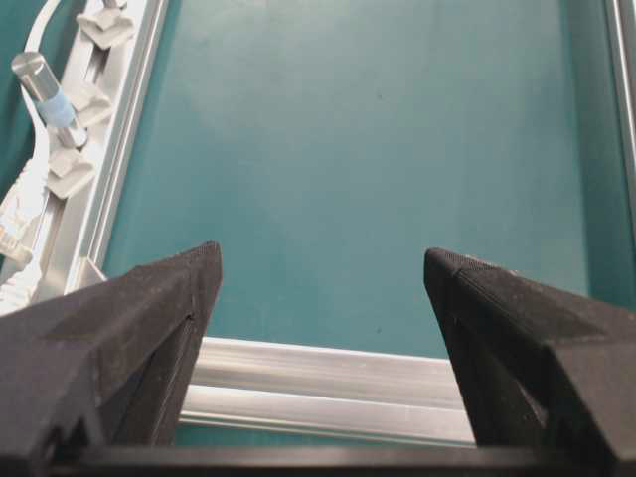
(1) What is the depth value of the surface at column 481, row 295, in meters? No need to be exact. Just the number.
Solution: 0.12
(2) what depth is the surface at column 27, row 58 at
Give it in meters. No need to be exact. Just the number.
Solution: 0.23
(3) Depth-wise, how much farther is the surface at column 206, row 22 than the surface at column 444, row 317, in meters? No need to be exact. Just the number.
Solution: 0.19
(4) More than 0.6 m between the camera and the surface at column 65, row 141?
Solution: No.
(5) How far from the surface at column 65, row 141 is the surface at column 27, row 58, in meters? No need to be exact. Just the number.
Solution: 0.05
